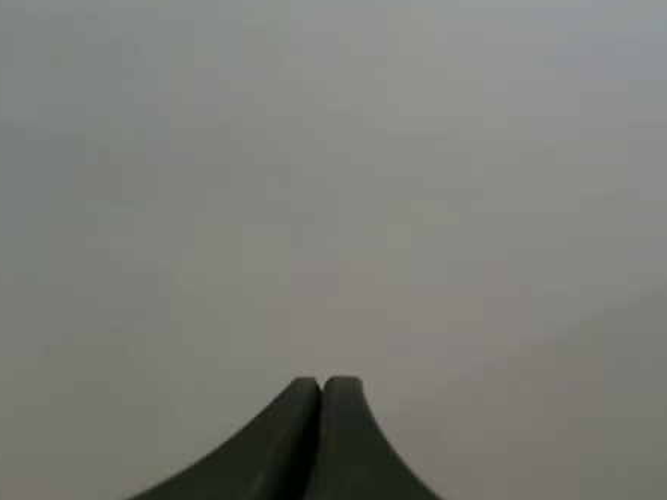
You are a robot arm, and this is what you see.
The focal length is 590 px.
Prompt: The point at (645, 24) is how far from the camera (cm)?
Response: 27.3

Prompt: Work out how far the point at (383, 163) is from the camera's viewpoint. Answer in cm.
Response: 32.7

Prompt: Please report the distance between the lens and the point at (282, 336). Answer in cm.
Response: 39.7

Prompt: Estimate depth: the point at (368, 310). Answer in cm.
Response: 37.9

